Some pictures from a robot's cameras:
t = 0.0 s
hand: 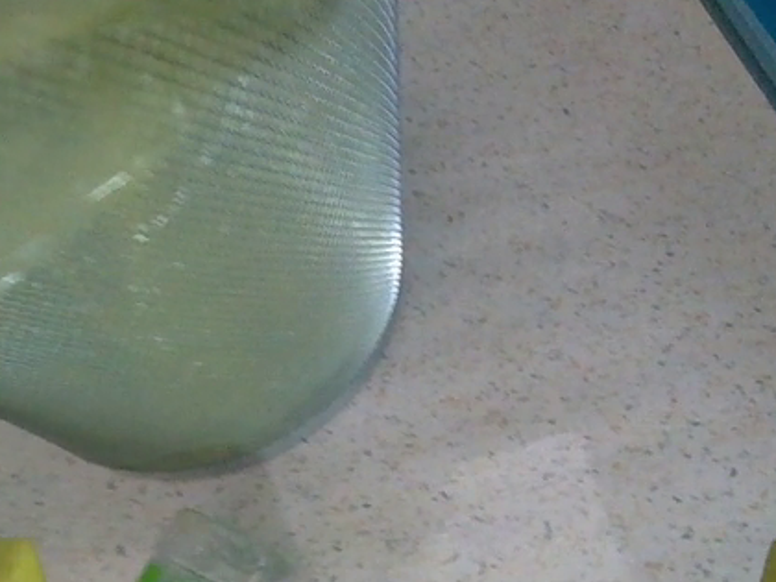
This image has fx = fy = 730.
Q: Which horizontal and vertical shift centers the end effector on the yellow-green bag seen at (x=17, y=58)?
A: left by 6.1 cm, up by 5.7 cm
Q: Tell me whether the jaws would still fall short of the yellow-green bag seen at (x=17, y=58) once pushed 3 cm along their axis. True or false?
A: true
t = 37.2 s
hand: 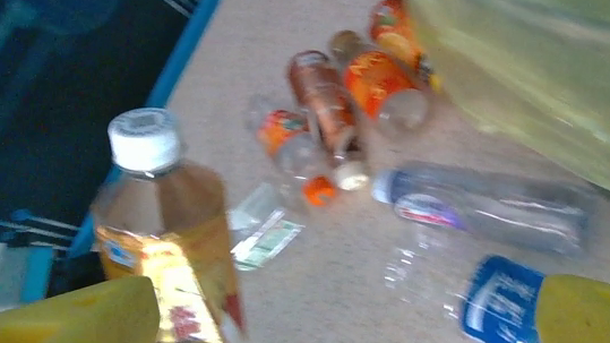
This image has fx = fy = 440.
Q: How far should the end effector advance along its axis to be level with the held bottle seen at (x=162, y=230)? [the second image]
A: 9.7 cm
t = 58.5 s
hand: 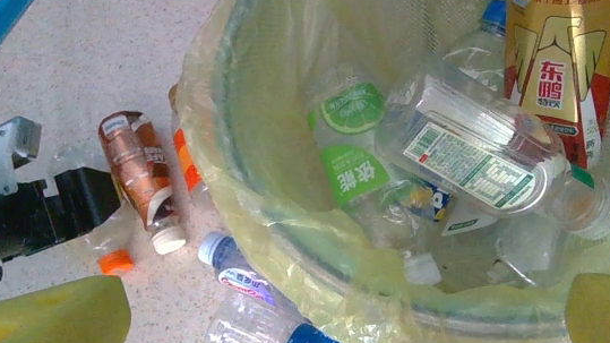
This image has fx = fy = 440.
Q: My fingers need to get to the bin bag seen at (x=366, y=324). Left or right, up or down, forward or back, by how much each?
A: right by 0.8 cm, down by 6.0 cm, forward by 4.4 cm
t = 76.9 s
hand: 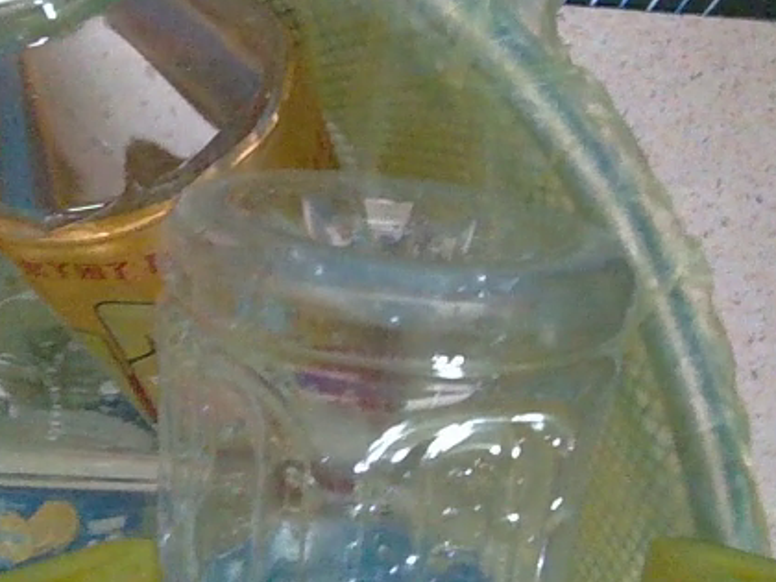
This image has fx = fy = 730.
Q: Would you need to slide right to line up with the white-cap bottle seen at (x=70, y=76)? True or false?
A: false
